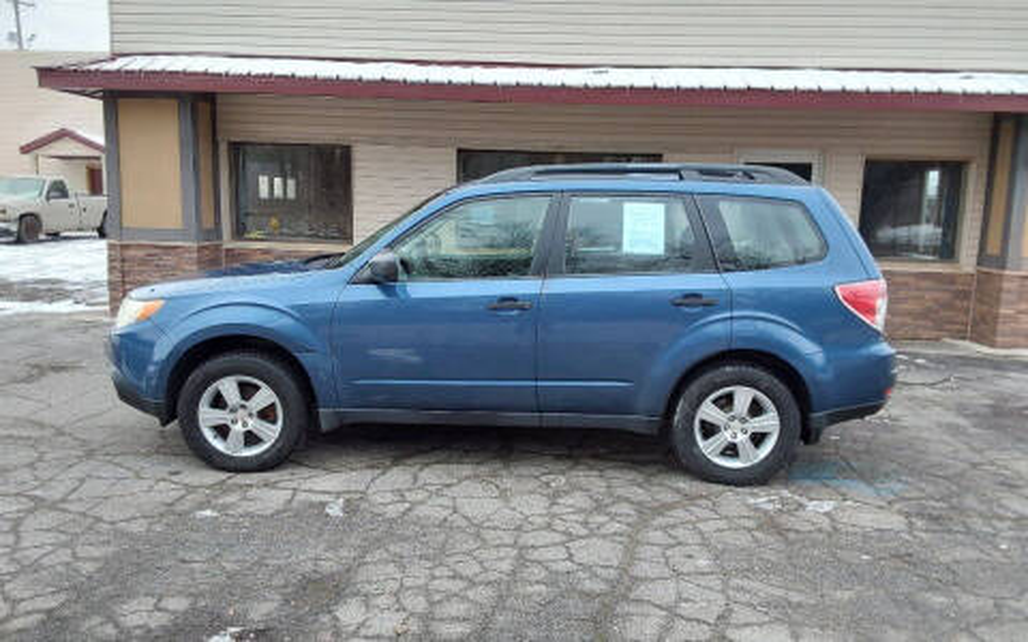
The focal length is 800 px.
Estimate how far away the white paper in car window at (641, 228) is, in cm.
466.0
